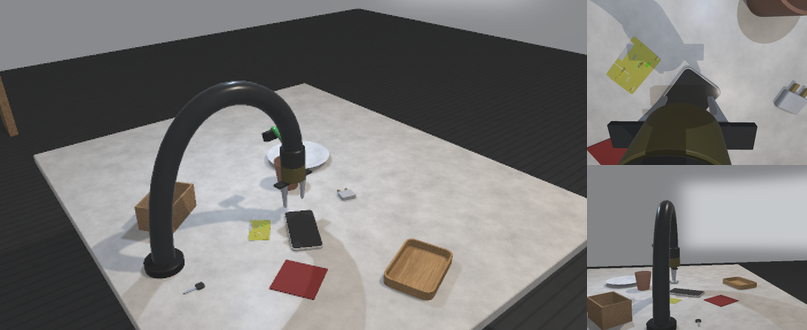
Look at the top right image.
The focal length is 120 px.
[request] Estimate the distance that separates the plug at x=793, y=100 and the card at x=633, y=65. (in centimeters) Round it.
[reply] 27 cm.
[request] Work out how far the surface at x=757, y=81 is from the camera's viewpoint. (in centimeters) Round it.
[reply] 22 cm.
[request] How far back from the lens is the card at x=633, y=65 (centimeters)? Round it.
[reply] 20 cm.
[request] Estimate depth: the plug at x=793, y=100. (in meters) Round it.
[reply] 0.21 m.
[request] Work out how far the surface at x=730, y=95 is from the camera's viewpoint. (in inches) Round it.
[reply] 9 in.
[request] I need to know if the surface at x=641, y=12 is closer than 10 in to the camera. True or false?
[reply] True.
